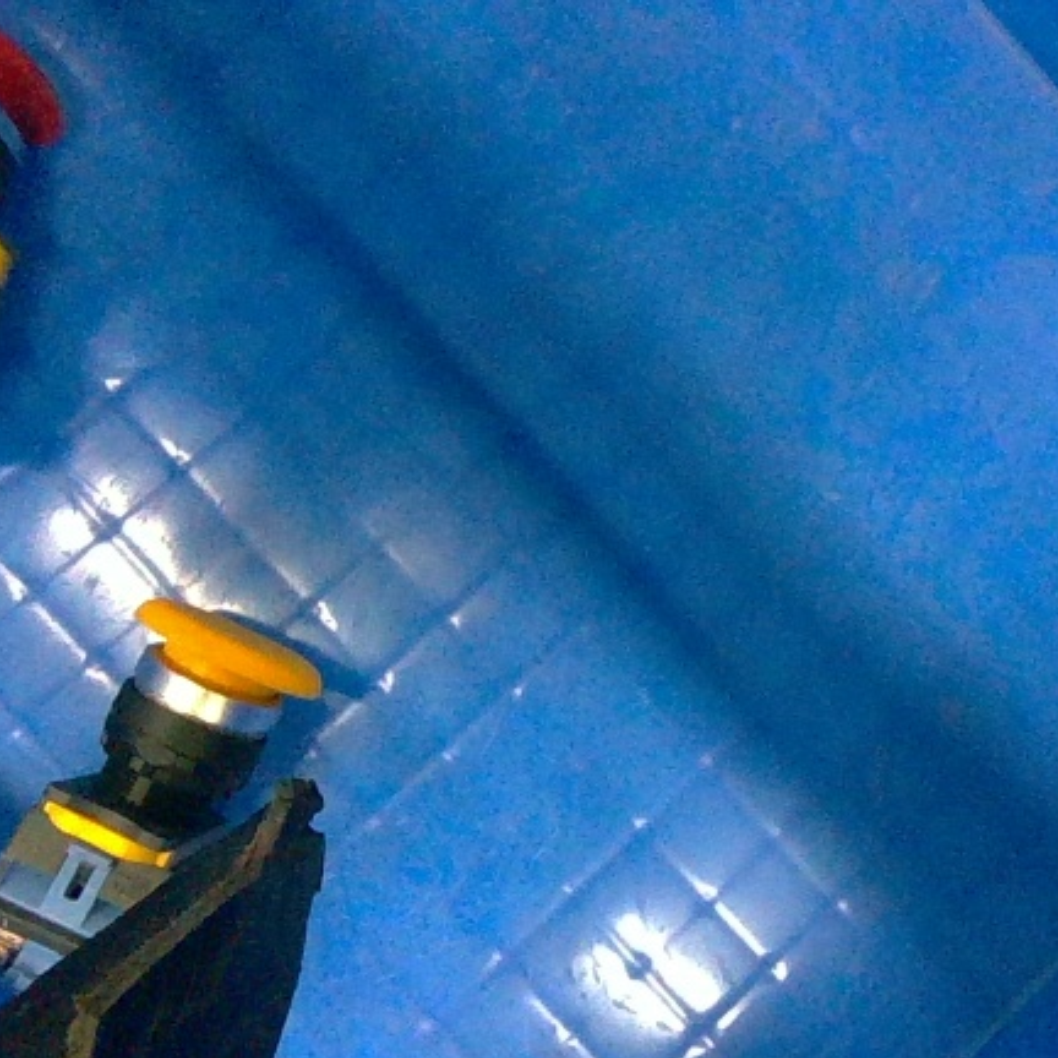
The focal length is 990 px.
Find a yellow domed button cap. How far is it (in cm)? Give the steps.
Pixel: (211, 650)
Edges: (137, 613), (310, 699)
Apparent size = √((310 - 137)² + (699 - 613)²) = 193 px
True size ≈ 3.6 cm
Distance = focal length × true size / apparent size = 990 × 3.6 / 193 = 18.5 cm
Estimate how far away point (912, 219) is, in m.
0.226
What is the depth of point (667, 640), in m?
0.223
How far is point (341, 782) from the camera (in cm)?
21.7
